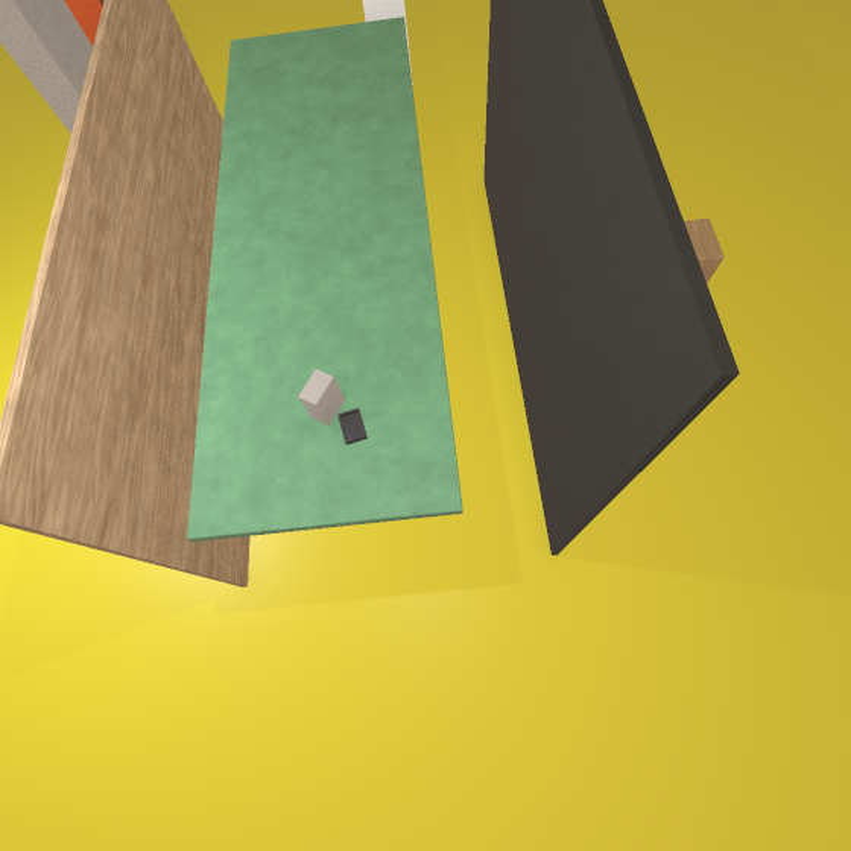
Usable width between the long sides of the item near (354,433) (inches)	1.5
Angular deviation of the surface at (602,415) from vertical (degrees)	0
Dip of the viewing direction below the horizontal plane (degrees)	67
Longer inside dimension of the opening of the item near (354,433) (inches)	2.4
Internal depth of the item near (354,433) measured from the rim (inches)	0.4
